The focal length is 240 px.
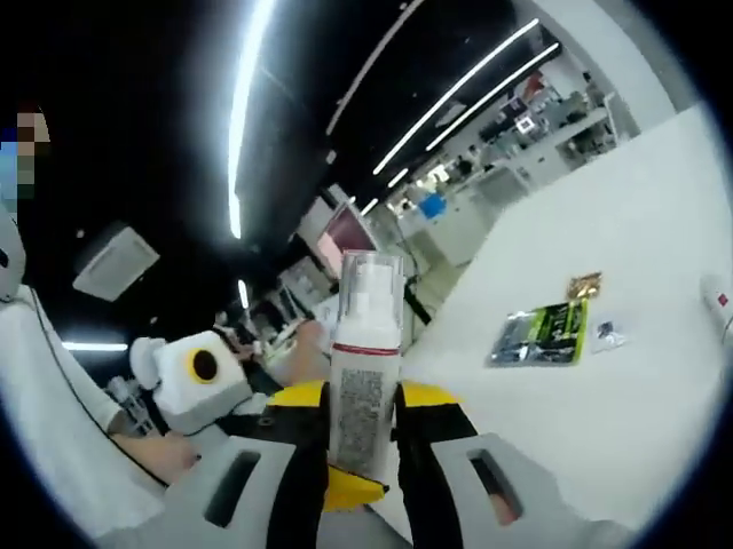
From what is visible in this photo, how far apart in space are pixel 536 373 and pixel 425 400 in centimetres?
26.2

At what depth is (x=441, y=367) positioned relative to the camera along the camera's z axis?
0.411 meters

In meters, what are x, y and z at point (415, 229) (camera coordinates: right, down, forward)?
(0.742, -0.660, 3.325)

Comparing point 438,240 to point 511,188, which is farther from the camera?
point 438,240

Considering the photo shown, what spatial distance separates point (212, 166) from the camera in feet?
6.186

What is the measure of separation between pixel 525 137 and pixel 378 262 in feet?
17.351

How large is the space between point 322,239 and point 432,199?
8.477ft

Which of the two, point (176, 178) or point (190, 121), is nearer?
point (190, 121)

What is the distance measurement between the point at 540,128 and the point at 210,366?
5.398 meters

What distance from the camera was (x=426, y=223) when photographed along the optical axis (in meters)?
3.005

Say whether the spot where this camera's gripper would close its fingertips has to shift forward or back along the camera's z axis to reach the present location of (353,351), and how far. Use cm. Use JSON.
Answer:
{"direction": "back", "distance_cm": 2.7}

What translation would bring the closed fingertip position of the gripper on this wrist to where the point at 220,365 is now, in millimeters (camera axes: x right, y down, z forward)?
(-117, 12, 22)

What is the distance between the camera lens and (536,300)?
1.149 ft

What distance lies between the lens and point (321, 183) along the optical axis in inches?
20.55

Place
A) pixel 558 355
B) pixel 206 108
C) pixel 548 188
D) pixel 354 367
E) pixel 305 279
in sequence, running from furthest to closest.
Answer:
1. pixel 305 279
2. pixel 206 108
3. pixel 548 188
4. pixel 558 355
5. pixel 354 367

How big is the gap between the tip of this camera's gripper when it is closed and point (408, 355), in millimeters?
450

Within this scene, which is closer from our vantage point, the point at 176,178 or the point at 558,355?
the point at 558,355

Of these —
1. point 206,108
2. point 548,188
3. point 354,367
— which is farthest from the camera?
point 206,108

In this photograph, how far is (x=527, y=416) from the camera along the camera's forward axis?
19.2 cm

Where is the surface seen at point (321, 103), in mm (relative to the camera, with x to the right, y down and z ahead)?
(-529, -2216, 2503)

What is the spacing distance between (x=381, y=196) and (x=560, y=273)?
204.96 inches

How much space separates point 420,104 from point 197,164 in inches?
148.97

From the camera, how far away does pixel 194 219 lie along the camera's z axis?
7.634 feet

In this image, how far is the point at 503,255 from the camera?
24.07 inches

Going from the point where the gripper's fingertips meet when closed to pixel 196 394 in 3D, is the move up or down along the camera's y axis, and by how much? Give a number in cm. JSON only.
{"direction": "down", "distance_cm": 2.5}

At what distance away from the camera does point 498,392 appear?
0.261 metres

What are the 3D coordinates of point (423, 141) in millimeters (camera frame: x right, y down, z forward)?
(1318, -2934, 4571)
